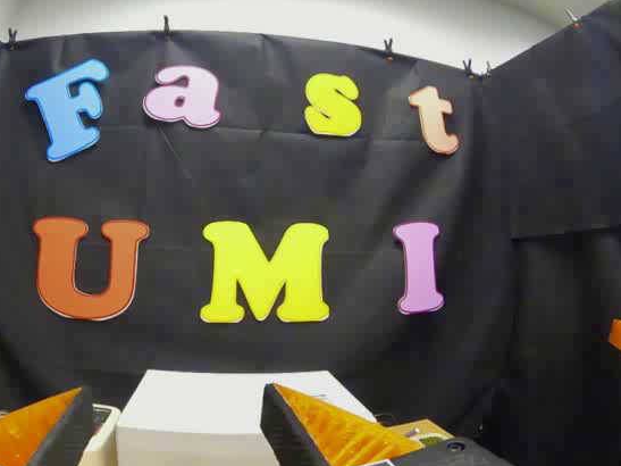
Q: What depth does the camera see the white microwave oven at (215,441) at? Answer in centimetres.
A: 42.1 centimetres
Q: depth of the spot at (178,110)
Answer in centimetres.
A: 91.5 centimetres
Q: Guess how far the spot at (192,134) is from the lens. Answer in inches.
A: 36.2 inches
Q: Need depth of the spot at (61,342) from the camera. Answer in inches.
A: 28.3 inches
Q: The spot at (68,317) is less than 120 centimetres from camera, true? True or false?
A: true
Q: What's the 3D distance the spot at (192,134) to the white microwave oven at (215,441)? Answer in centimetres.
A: 83.9 centimetres
